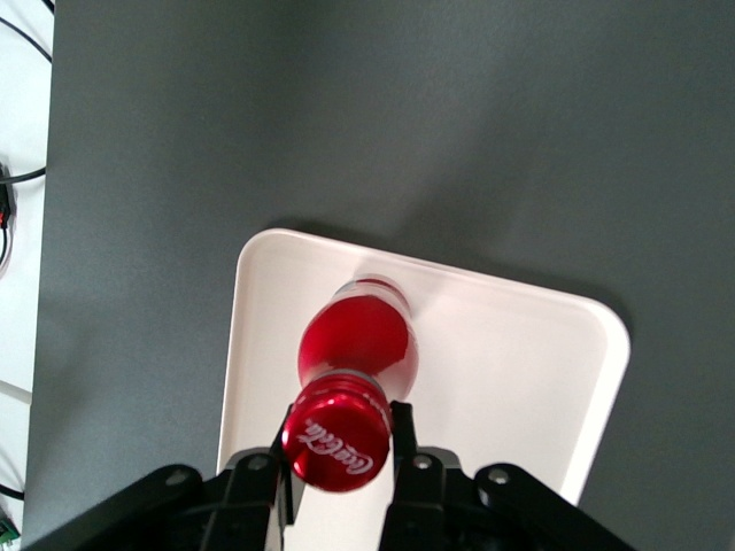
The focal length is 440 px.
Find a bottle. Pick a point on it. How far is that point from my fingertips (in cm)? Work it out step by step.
Where the fingertips would meet: pixel (345, 428), depth ≈ 15.5 cm
Bottle: pixel (358, 355), depth ≈ 16.4 cm
Forward = object depth - fingertip depth = 16.4 - 15.5 = 0.9 cm
Right of the fingertips ≈ 0.5 cm
Down from the fingertips ≈ -2.4 cm
Total distance = √(forward² + right² + down²) = √(0.9² + 0.5² + (-2.4)²) = 2.6 cm
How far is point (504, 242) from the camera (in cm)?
28.6
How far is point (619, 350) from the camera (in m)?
0.277
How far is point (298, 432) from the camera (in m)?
0.120
